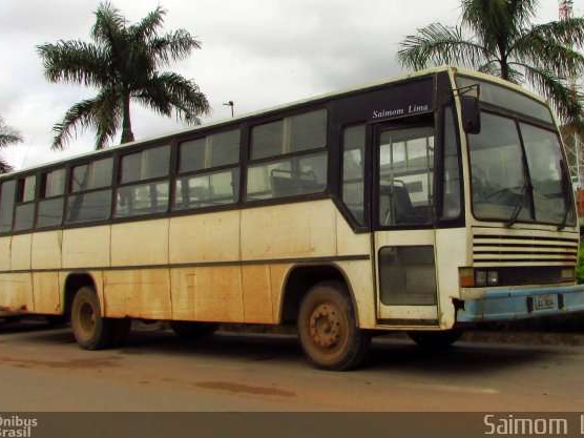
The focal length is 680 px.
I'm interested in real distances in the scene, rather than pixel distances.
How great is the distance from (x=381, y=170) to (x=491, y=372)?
242cm

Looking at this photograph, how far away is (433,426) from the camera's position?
5164mm

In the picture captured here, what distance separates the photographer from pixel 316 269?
768 cm

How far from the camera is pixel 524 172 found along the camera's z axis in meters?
7.16

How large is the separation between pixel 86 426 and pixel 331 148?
3769 millimetres

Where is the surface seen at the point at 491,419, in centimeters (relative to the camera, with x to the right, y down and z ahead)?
(155, 156, 525)

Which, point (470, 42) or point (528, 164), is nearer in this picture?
point (528, 164)

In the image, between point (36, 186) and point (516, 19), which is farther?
point (516, 19)

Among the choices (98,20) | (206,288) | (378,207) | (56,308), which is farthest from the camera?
(98,20)

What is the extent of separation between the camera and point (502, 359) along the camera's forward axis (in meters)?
7.85

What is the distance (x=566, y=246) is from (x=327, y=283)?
2.71 meters

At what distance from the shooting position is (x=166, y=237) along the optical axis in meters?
9.35

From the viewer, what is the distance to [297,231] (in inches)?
303

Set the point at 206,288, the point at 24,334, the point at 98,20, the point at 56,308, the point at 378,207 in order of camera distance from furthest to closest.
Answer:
the point at 98,20 → the point at 24,334 → the point at 56,308 → the point at 206,288 → the point at 378,207

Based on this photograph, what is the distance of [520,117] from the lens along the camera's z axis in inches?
292

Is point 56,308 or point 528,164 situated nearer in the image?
point 528,164

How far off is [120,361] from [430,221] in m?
5.25

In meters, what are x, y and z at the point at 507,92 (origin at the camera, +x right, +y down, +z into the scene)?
(2.37, -1.38, 7.41)

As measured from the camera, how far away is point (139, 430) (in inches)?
216

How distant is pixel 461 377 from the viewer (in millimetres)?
6983

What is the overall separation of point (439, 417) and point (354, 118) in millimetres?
3328

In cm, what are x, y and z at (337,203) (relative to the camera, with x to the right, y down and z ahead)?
(49, -17, 732)

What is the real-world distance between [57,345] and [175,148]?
494cm
